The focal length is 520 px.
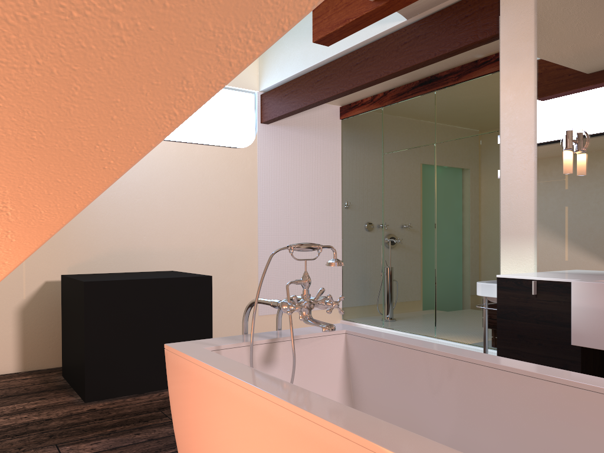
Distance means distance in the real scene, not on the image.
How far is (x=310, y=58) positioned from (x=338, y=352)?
3.19m

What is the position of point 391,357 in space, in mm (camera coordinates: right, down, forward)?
(330, 405, 1928)

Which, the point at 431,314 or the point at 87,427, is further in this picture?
the point at 431,314

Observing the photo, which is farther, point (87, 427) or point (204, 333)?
point (204, 333)

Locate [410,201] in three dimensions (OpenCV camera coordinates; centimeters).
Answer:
(103, -44, 496)

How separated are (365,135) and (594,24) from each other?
10.0 ft

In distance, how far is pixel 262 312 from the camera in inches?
208

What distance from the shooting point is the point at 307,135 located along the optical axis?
18.3 feet

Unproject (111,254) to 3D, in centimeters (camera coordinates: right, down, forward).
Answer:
(-162, 6, 444)

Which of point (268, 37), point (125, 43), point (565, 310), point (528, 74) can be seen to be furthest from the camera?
point (528, 74)

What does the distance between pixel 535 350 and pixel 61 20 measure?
243 centimetres

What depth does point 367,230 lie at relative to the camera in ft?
18.0

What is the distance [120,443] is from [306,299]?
1491 millimetres

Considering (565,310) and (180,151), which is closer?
(565,310)

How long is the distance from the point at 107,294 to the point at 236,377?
222 cm

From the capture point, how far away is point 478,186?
433 cm

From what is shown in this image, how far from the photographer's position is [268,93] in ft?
16.9

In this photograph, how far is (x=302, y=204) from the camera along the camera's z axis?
554 centimetres

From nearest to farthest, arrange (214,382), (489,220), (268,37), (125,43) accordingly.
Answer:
(125,43)
(268,37)
(214,382)
(489,220)

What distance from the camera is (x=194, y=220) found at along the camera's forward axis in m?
4.86

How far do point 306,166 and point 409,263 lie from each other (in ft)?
5.01

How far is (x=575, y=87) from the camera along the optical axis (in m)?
2.60

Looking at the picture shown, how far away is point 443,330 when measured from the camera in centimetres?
467
